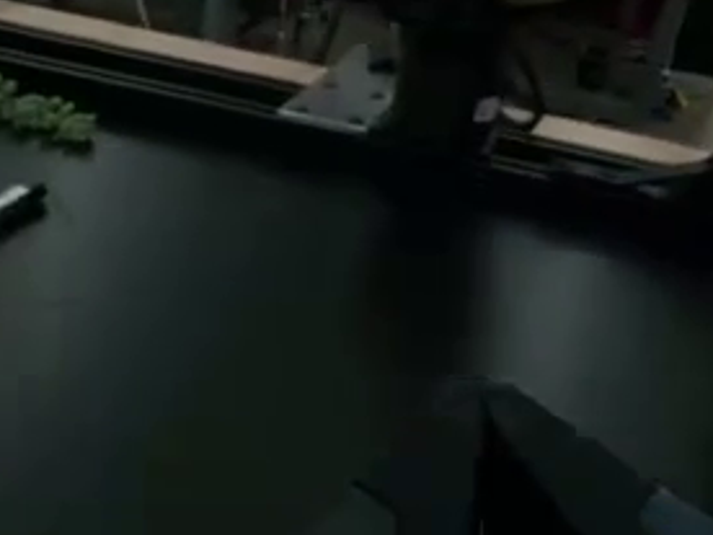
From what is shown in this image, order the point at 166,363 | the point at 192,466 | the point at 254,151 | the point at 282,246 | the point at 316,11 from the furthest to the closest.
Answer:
the point at 316,11 > the point at 254,151 > the point at 282,246 > the point at 166,363 > the point at 192,466

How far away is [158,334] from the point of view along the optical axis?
0.961 ft

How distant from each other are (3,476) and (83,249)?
12.9cm

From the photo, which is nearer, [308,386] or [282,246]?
[308,386]

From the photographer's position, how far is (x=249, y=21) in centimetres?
288.9

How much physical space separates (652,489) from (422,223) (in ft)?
1.078

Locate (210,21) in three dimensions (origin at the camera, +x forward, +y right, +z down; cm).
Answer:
(266.8, -45.9, -77.6)

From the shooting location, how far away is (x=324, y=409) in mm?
268

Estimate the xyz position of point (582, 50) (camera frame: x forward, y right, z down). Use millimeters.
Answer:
(2804, 769, -736)

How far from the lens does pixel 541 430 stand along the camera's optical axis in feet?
0.285

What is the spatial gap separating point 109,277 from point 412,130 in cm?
18.4

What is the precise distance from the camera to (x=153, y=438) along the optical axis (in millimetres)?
246

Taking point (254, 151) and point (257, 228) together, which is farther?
point (254, 151)

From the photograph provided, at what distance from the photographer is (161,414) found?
25.6 cm

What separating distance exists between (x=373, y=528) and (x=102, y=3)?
3.322 metres

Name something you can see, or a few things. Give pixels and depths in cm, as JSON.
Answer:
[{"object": "loose white battery", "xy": [3, 208], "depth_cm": 34.3}]

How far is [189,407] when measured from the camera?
0.853 ft

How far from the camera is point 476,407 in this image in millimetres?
94
